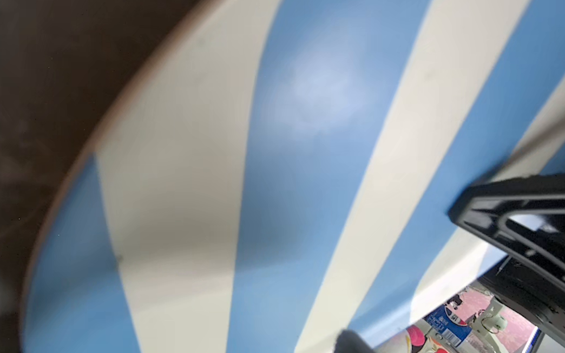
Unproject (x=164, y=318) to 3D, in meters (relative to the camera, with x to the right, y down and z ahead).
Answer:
(-0.034, 0.038, 0.103)

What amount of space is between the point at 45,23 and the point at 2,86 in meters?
0.011

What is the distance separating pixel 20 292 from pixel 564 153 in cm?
18.8

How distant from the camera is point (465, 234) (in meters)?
0.184

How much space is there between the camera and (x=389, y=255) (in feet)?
0.516

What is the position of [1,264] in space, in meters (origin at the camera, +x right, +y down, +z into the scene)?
(-0.057, 0.017, 0.064)

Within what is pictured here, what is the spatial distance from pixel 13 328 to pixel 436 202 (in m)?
0.138

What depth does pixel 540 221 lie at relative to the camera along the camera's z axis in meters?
0.156

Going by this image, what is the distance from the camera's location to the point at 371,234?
13.7cm

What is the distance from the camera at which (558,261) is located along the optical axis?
15.9 cm

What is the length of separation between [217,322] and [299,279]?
0.031m

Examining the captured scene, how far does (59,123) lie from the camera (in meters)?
0.057

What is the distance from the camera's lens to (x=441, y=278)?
206 millimetres

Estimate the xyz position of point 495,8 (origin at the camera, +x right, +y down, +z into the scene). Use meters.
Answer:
(0.038, -0.029, 0.075)

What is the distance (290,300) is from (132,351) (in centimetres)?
5.8

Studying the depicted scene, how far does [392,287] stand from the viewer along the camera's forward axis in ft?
0.601

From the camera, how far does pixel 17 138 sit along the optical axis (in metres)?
0.053
